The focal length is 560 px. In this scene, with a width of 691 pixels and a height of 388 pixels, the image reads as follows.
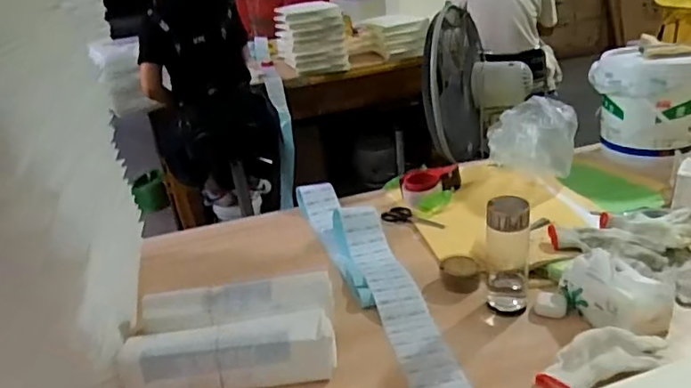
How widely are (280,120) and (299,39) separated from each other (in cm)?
39.5

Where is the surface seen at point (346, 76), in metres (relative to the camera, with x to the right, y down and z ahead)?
(0.006, -0.560, 2.648)

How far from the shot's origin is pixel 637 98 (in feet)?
4.178

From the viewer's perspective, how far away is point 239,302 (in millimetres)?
881

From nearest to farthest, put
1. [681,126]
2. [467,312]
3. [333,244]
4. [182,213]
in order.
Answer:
[467,312], [333,244], [681,126], [182,213]

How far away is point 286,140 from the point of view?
2510mm

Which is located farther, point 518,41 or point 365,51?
point 365,51

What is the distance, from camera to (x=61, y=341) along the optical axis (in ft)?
2.565

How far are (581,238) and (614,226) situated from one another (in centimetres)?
9.0

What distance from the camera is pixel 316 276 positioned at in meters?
0.918

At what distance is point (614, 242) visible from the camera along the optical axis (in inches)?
38.67

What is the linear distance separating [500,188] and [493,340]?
455 mm

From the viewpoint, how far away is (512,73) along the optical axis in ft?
4.707

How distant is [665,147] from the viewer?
1.291 meters

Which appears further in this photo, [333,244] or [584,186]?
[584,186]

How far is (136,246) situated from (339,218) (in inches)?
15.94

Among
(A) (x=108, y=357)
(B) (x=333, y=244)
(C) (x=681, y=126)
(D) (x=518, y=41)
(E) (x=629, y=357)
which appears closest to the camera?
(E) (x=629, y=357)

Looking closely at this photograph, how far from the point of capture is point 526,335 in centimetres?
84.5

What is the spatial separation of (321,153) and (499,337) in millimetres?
2174

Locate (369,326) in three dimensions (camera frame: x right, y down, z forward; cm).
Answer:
(4.0, 21.6, 91.0)

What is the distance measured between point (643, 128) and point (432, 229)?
0.577 meters

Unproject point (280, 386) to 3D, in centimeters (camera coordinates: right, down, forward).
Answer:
(-9.3, 27.3, 78.9)

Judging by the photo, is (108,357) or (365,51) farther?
(365,51)
